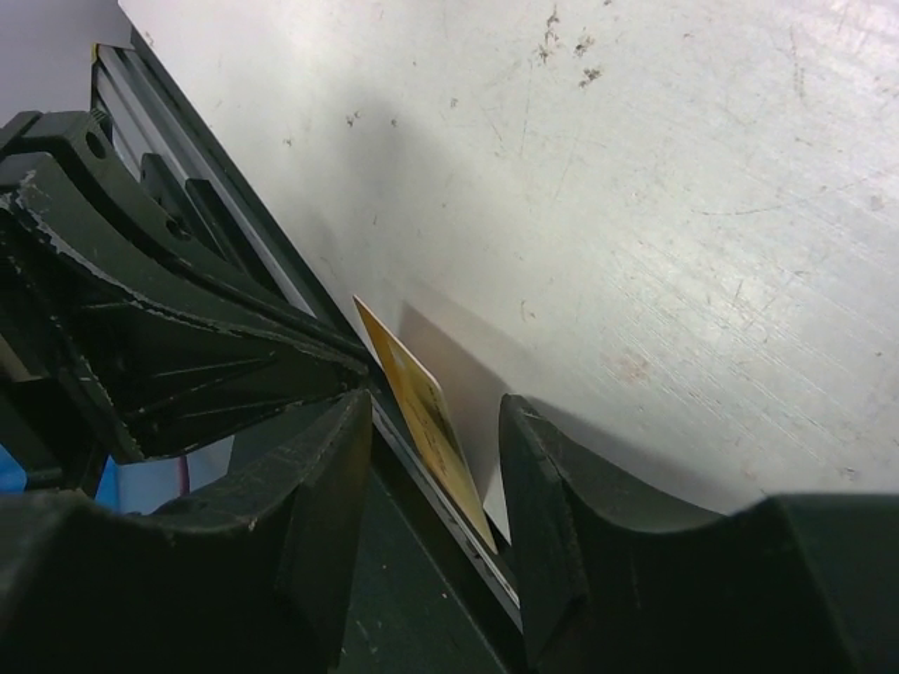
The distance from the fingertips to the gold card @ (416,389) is 1 centimeter.
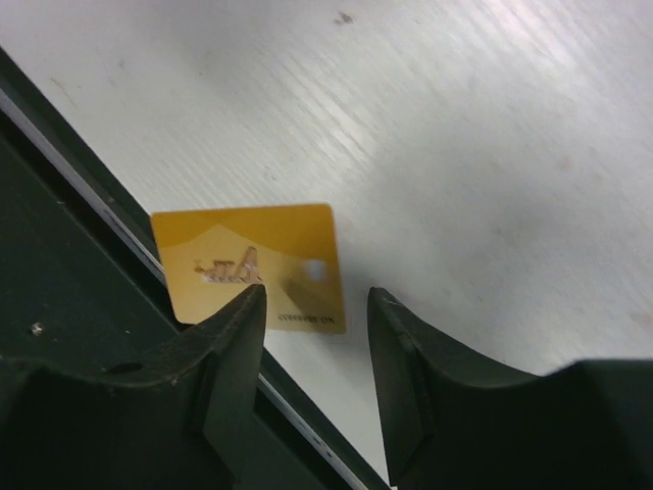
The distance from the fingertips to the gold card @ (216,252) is 5 centimeters.
